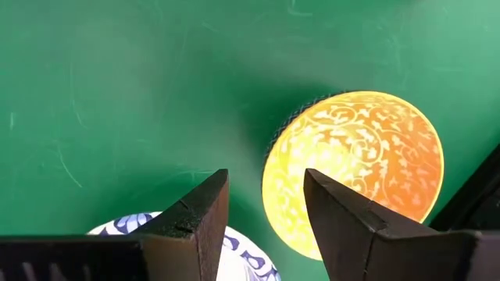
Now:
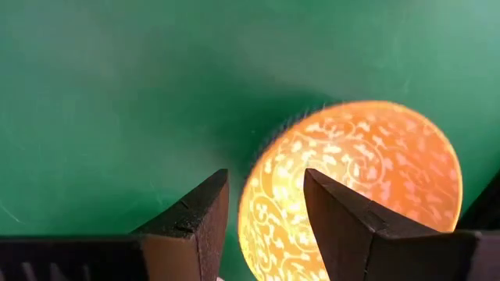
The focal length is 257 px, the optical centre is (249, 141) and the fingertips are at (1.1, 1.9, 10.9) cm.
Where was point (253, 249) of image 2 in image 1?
[273, 212]
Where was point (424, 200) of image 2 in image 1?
[415, 173]
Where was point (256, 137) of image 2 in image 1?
[274, 121]
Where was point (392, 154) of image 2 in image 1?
[388, 136]
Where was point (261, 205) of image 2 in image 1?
[278, 180]
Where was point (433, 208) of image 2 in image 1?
[422, 179]
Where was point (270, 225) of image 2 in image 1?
[286, 197]
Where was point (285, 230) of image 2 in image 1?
[298, 202]
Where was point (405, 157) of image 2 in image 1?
[399, 138]
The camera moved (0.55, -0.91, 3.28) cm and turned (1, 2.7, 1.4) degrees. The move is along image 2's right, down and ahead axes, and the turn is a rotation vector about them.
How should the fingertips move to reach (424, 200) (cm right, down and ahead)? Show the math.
In image 1: (415, 173)
Lens distortion: small
Without the rotation = (415, 173) rotated by (-1, -2.7, -1.4) degrees = (399, 173)
Disparity in y = 173 - 200 = -27 px
Pixels from centre = 173 - 141 = 32 px
Depth = (focal length · move down - pixels from centre · move ahead) / disparity = (257 · (-0.91) - 32 · 3.28) / (-27) = (-233.87 - 104.96) / (-27) = -338.83 / (-27) = 12.5 cm
Right of the camera = (x - centre x) · depth / focal length = (424 - 249) · 12.5 / 257 = 8.5 cm
Down from the camera = (y - centre y) · depth / focal length = (200 - 141) · 12.5 / 257 = 2.9 cm
From the fingertips = (right, down, depth) - fingertips = (8.5, 2.9, 12.5) - (1.1, 1.9, 10.9) = (7.4, 1.0, 1.6) cm
Between the fingers? no
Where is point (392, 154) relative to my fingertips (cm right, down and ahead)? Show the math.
In image 1: (388, 136)
Lens distortion: small
Without the rotation = (388, 136) rotated by (-1, -2.7, -1.4) degrees = (373, 137)
Disparity in x = 373 - 392 = -19 px
Pixels from centre = 373 - 249 = 124 px
Depth = (focal length · move right - pixels from centre · move ahead) / disparity = (257 · 0.55 - 124 · 3.28) / (-19) = (141.35 - 406.72) / (-19) = -265.37 / (-19) = 14.0 cm
Right of the camera = (x - centre x) · depth / focal length = (392 - 249) · 14.0 / 257 = 7.8 cm
Down from the camera = (y - centre y) · depth / focal length = (154 - 141) · 14.0 / 257 = 0.7 cm
From the fingertips = (right, down, depth) - fingertips = (7.8, 0.7, 14.0) - (1.1, 1.9, 10.9) = (6.7, -1.2, 3.1) cm
Between the fingers? no
